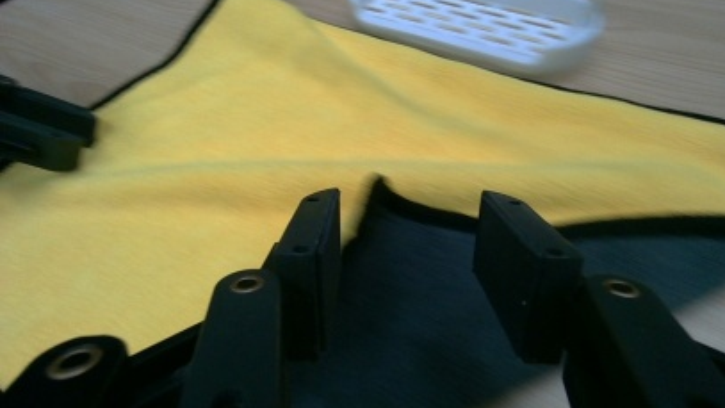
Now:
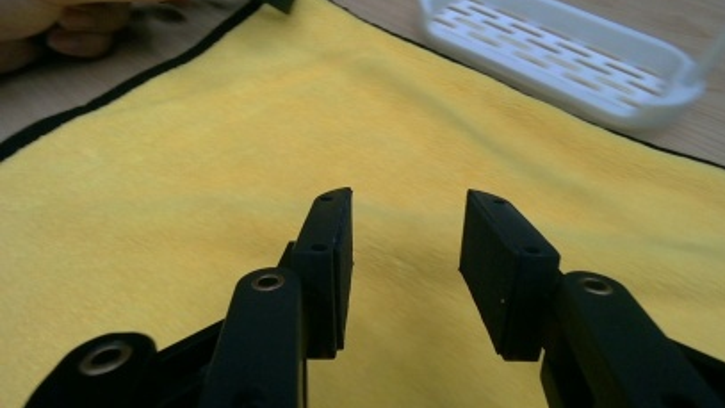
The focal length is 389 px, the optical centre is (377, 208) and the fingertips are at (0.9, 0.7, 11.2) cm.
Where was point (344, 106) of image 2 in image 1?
[287, 88]
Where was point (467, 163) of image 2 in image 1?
[390, 123]
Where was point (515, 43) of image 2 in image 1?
[438, 16]
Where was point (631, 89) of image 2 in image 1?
[542, 39]
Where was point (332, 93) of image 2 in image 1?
[277, 79]
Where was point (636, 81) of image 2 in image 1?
[548, 31]
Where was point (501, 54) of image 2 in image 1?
[424, 28]
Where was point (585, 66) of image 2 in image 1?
[501, 26]
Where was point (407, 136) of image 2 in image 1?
[339, 106]
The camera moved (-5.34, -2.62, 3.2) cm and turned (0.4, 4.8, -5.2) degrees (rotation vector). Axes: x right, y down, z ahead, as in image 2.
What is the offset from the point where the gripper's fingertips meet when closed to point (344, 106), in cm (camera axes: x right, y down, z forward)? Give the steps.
Match in image 1: (287, 88)
Lens distortion: small
Without the rotation = (287, 88) rotated by (-0.4, -4.8, 5.2) degrees = (264, 79)
Parallax in x = 264 − 344 = -80 px
Pixels from centre = 264 − 377 = -113 px
Depth = (focal length × move right − pixels from centre × move ahead) / parallax = (389 × (-5.34) − (-113) × 3.2) / (-80) = (-2077.26 − (-361.6)) / (-80) = -1715.66 / (-80) = 21.4 cm
Right of the camera = (x − centre x) × depth / focal length = (344 − 377) × 21.4 / 389 = -1.8 cm
Down from the camera = (y − centre y) × depth / focal length = (106 − 208) × 21.4 / 389 = -5.6 cm
From the fingertips = (right, down, depth) − fingertips = (-1.8, -5.6, 21.4) − (0.9, 0.7, 11.2) = (-2.7, -6.3, 10.2) cm
Would closing now pinch that exact spot? no
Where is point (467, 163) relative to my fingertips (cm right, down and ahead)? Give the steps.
Match in image 1: (390, 123)
Lens distortion: small
Without the rotation = (390, 123) rotated by (-0.4, -4.8, 5.2) degrees = (365, 126)
Parallax in x = 365 − 467 = -102 px
Pixels from centre = 365 − 377 = -12 px
Depth = (focal length × move right − pixels from centre × move ahead) / parallax = (389 × (-5.34) − (-12) × 3.2) / (-102) = (-2077.26 − (-38.4)) / (-102) = -2038.86 / (-102) = 20.0 cm
Right of the camera = (x − centre x) × depth / focal length = (467 − 377) × 20.0 / 389 = 4.6 cm
Down from the camera = (y − centre y) × depth / focal length = (163 − 208) × 20.0 / 389 = -2.3 cm
From the fingertips = (right, down, depth) − fingertips = (4.6, -2.3, 20.0) − (0.9, 0.7, 11.2) = (3.7, -3.0, 8.8) cm
Would closing now pinch that exact spot? no
